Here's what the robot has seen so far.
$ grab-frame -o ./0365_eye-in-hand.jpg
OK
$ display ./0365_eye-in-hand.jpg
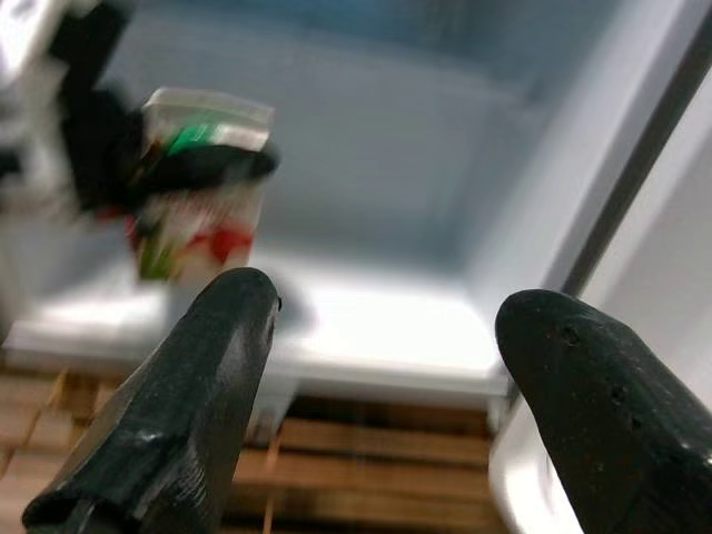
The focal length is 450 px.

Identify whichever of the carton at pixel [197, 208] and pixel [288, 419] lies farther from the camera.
pixel [288, 419]
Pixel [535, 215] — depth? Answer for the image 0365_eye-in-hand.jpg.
29.7 centimetres
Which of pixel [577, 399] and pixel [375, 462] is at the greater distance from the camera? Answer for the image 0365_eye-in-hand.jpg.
pixel [375, 462]
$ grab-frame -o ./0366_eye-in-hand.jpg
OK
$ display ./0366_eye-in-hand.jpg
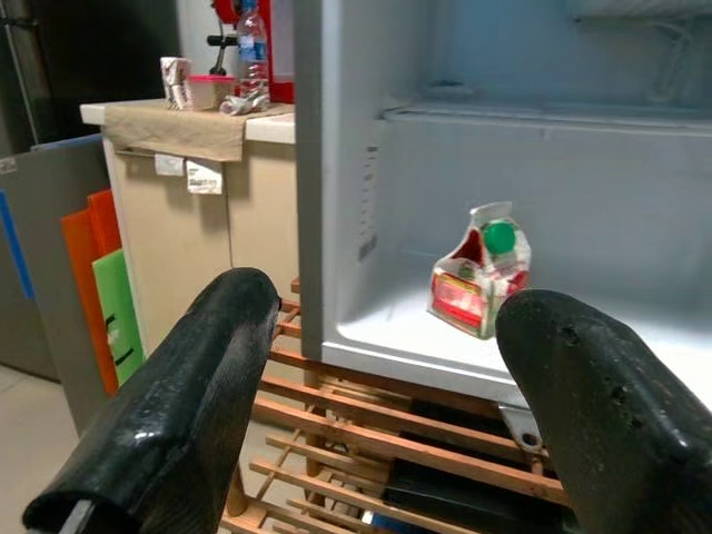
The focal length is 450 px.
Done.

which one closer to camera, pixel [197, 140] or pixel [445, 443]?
pixel [445, 443]
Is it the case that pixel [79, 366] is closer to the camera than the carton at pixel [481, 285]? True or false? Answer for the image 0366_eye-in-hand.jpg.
false
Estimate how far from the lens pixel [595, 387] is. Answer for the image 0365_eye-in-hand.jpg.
6.8 centimetres
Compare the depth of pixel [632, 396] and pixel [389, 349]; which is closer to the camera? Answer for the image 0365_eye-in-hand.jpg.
pixel [632, 396]
